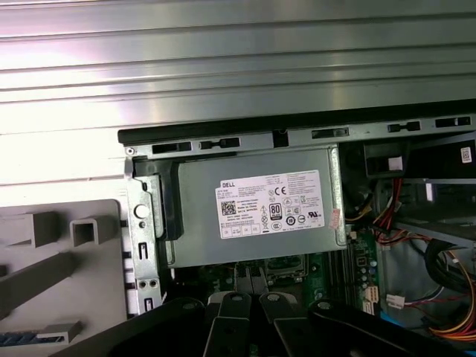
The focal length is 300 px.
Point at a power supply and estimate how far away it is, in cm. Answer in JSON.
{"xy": [260, 216], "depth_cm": 21.7}
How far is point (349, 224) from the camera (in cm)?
35.9
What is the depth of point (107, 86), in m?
0.367
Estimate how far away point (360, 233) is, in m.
0.361
